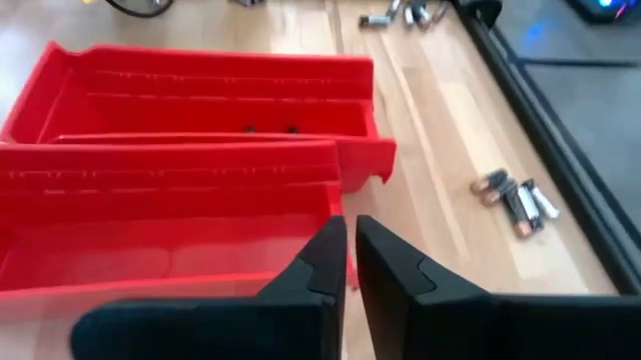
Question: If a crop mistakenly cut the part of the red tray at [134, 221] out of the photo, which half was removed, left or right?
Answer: Left

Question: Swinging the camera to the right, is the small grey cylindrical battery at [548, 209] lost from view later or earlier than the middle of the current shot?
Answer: Later

